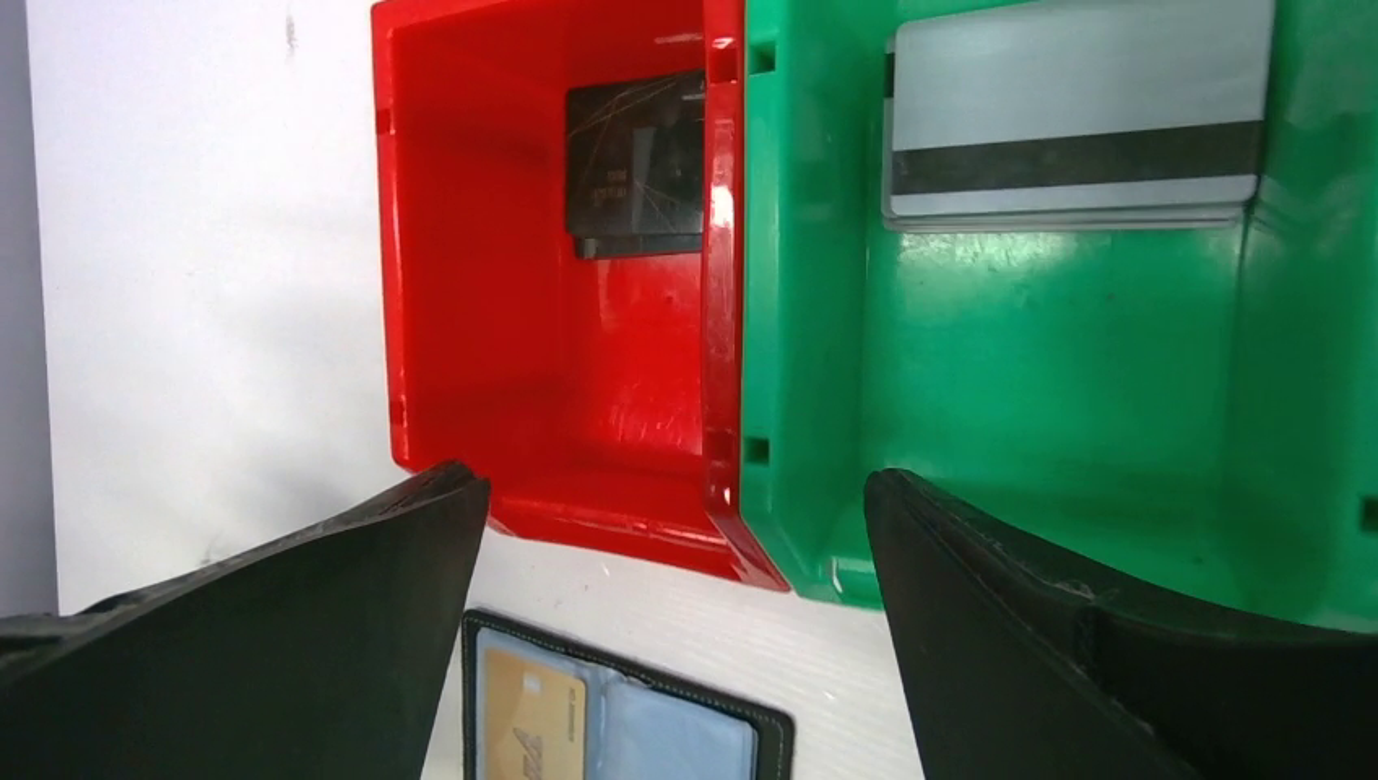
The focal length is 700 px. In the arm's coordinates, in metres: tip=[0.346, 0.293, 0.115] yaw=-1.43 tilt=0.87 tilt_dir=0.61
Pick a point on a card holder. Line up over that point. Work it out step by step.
Card holder: pixel (576, 714)
Where the gripper would land: (726, 448)
Error right in the picture ~ -0.097 m
Error up in the picture ~ -0.137 m
Picture right, in the arm's axes = (cos(yaw), sin(yaw)) = (cos(-1.43), sin(-1.43)) = (0.140, -0.990)
Picture up, in the arm's axes = (-sin(yaw), cos(yaw)) = (0.990, 0.140)
Move = error right * picture right + error up * picture up = -0.097 * (0.140, -0.990) + (-0.137) * (0.990, 0.140) = (-0.149, 0.077) m
Goal = tip + move = (0.346, 0.293) + (-0.149, 0.077) = (0.197, 0.370) m
Length of the move = sqrt((-0.149)**2 + 0.077**2) = 0.168 m
Lined up before moving (within 0.02 m)? 0.168 >= 0.02, so no
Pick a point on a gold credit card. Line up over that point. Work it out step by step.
Gold credit card: pixel (533, 694)
Where the gripper would land: (726, 448)
Error right in the picture ~ -0.119 m
Error up in the picture ~ -0.134 m
Picture right, in the arm's axes = (cos(yaw), sin(yaw)) = (cos(-1.43), sin(-1.43)) = (0.140, -0.990)
Picture up, in the arm's axes = (-sin(yaw), cos(yaw)) = (0.990, 0.140)
Move = error right * picture right + error up * picture up = -0.119 * (0.140, -0.990) + (-0.134) * (0.990, 0.140) = (-0.149, 0.099) m
Goal = tip + move = (0.346, 0.293) + (-0.149, 0.099) = (0.197, 0.392) m
Length of the move = sqrt((-0.149)**2 + 0.099**2) = 0.179 m
Lined up before moving (within 0.02 m)? 0.179 >= 0.02, so no
